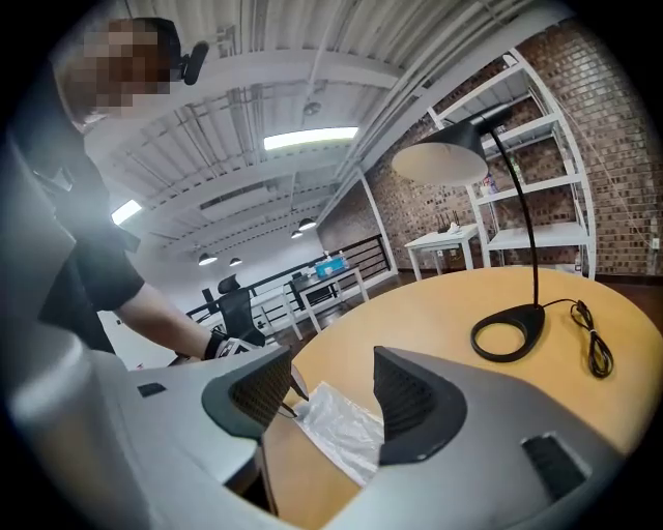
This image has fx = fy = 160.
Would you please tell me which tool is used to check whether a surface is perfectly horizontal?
A spirit level

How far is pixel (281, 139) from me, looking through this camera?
1.35 metres.

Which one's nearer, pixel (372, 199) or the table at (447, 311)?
The table at (447, 311).

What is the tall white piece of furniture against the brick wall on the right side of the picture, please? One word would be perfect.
Shelf

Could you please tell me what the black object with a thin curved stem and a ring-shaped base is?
It is a desk lamp.

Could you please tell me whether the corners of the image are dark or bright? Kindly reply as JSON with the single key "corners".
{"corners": "dark"}

